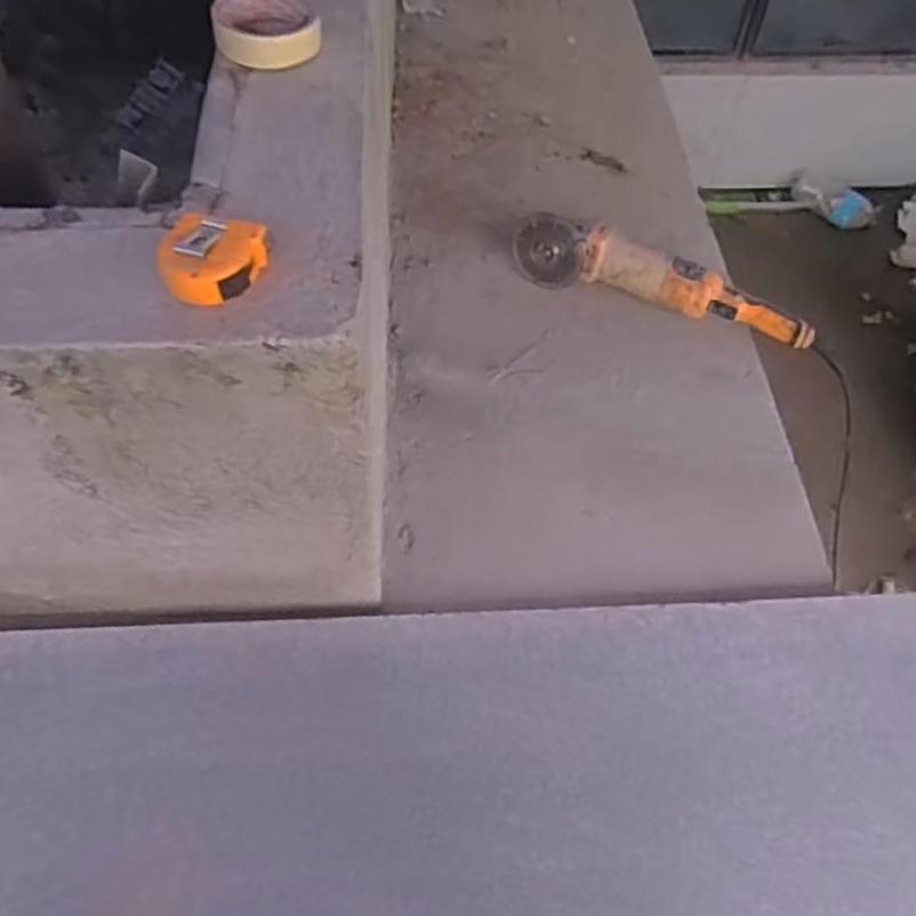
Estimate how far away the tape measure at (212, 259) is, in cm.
47.9
